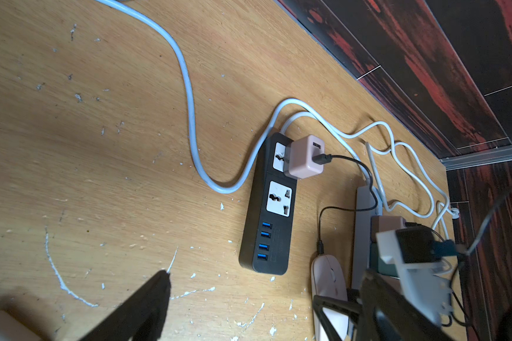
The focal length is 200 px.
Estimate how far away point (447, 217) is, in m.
0.595
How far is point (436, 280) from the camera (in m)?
0.198
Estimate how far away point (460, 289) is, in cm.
57.4
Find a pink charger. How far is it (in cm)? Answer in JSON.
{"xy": [307, 147], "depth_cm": 21.9}
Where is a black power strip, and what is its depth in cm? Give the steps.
Location: (266, 236)
Edges: (262, 272), (279, 133)
Apparent size = √((279 − 262)² + (272 − 133)²) = 140 px
Physical size ≈ 15.7 cm
Distance from the camera = focal length × physical size / apparent size = 200 × 15.7 / 140 = 22.4 cm
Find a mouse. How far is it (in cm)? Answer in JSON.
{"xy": [327, 276], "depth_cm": 27.8}
